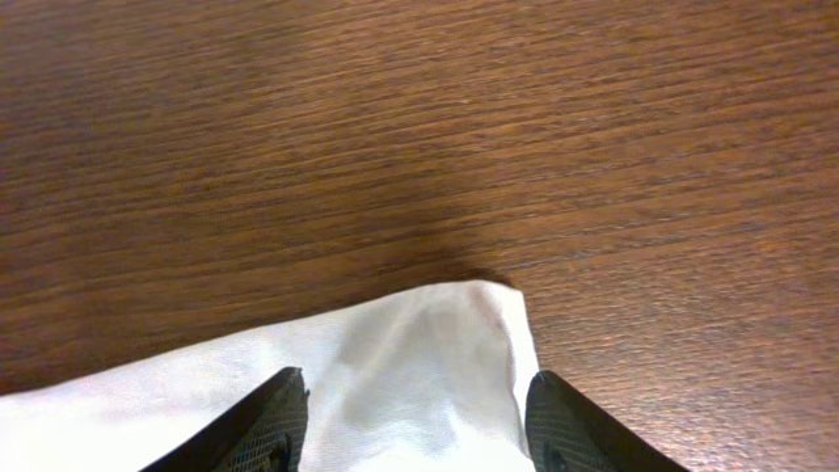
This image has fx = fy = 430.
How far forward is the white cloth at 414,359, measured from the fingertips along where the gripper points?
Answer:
17 millimetres
